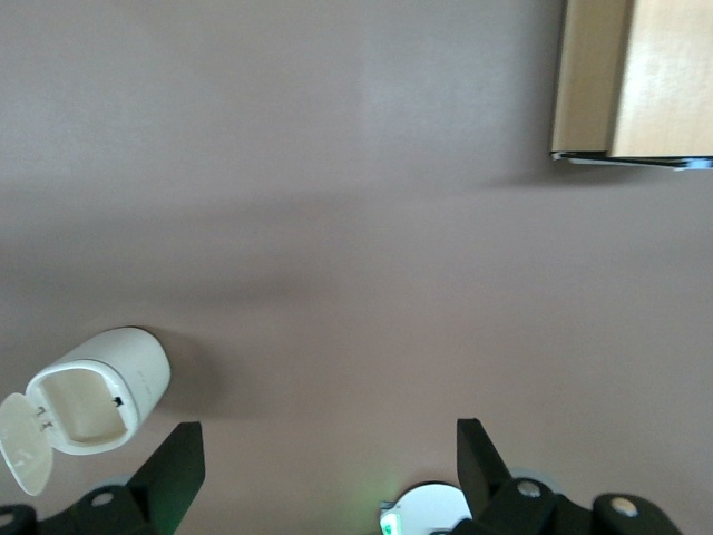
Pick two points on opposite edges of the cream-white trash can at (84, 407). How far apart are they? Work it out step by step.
True size ≈ 13.7 cm
Edges: (56, 361), (111, 449)
Size in the image = √((111 - 56)² + (449 - 361)²) = 104 px
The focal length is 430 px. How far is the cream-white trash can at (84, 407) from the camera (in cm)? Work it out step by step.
Depth = focal length × true size / size in the image = 430 × 13.7 / 104 = 56.6 cm
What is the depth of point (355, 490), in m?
0.74
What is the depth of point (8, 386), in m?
0.68
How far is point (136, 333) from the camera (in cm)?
63.0
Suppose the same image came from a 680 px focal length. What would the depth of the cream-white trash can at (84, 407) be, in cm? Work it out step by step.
Depth = focal length × true size / size in the image = 680 × 13.7 / 104 = 89.6 cm
